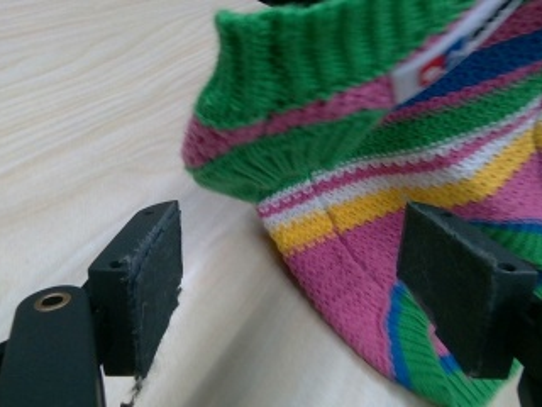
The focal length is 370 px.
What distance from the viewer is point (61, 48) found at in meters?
0.261

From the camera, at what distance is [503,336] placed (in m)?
0.074

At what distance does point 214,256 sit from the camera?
17.6 cm

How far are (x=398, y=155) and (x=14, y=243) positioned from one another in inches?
6.76

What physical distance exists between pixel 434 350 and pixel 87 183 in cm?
18.2

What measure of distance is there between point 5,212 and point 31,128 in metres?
0.063

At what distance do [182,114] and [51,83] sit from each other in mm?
84

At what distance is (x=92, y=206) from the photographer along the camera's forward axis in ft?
0.578

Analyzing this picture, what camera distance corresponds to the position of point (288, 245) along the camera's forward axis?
0.180 metres

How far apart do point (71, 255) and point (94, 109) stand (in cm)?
11.0

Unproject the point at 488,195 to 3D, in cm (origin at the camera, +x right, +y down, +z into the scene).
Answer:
(8.9, -0.3, 15.2)

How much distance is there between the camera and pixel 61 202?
172mm

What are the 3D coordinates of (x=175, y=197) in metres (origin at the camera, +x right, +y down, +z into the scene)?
(-0.051, -0.003, 0.195)

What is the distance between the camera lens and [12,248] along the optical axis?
0.492ft

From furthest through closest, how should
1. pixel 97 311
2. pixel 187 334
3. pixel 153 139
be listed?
pixel 153 139, pixel 187 334, pixel 97 311

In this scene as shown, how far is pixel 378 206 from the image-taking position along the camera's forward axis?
179 millimetres

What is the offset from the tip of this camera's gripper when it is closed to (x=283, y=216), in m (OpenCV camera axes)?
(0.000, -0.001, 0.069)

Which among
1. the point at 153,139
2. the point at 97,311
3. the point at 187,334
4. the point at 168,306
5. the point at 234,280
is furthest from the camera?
the point at 153,139

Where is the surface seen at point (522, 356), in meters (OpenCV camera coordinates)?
(0.048, 0.029, 0.071)

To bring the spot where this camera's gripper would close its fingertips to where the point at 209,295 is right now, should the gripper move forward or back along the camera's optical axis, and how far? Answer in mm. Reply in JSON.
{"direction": "forward", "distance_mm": 48}

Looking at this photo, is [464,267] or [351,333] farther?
[351,333]

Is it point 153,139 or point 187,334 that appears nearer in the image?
point 187,334

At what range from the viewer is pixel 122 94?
24.4 cm

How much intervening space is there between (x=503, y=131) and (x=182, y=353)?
0.505ft

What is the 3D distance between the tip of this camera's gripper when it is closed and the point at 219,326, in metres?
0.065

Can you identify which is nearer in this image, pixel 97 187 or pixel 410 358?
pixel 410 358

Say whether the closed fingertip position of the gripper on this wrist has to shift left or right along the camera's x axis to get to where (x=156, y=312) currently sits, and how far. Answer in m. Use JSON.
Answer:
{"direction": "left", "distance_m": 0.032}
